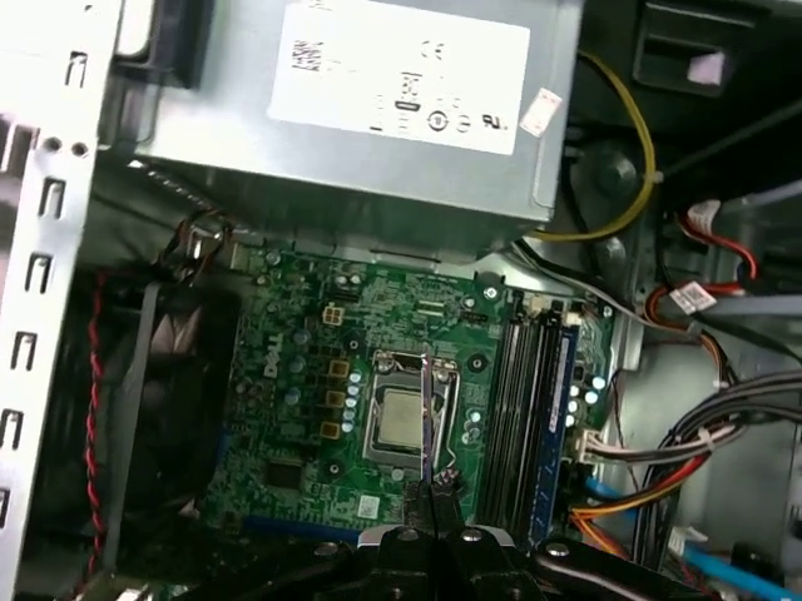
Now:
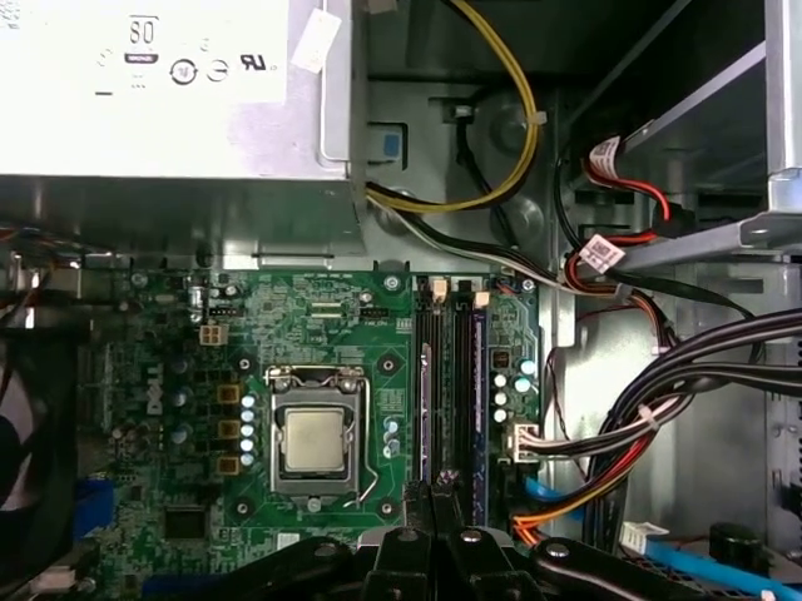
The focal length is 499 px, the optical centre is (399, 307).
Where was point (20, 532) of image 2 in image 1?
[188, 457]
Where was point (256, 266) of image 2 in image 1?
[372, 260]
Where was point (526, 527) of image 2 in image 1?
[583, 518]
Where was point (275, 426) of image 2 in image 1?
[374, 402]
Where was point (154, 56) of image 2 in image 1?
[417, 106]
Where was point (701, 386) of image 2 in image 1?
[756, 419]
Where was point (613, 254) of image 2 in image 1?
[704, 300]
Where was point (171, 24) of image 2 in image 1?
[431, 82]
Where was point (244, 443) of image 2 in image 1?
[347, 413]
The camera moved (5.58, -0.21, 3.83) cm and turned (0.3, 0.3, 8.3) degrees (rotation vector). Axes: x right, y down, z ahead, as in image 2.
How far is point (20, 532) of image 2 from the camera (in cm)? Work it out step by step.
In image 1: (188, 457)
Lens distortion: small
With the camera's turn undone = (188, 457) rotated by (-0.3, -0.3, -8.3) degrees = (209, 489)
Disparity in x = 209 - 20 = 189 px
Pixels from centre = 209 - 399 = -190 px
Depth = (focal length * move right - pixels from centre * move ahead) / disparity = (499 * 5.58 - (-190) * 3.83) / 189 = (2784.42 - (-727.7)) / 189 = 3512.12 / 189 = 18.6 cm
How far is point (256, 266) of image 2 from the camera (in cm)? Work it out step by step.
In image 1: (372, 260)
Lens distortion: small
With the camera's turn undone = (372, 260) rotated by (-0.3, -0.3, -8.3) degrees = (363, 267)
Disparity in x = 363 - 256 = 107 px
Pixels from centre = 363 - 399 = -36 px
Depth = (focal length * move right - pixels from centre * move ahead) / disparity = (499 * 5.58 - (-36) * 3.83) / 107 = (2784.42 - (-137.88)) / 107 = 2922.3 / 107 = 27.3 cm
